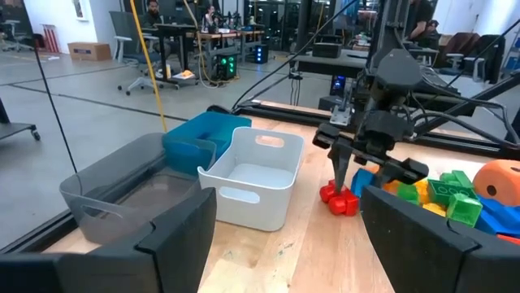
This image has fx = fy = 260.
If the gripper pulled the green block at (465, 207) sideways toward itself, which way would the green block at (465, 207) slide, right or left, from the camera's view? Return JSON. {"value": "left"}
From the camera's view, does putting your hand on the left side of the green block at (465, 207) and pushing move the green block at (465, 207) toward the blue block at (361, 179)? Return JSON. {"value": "no"}
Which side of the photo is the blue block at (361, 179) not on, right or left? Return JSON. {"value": "left"}
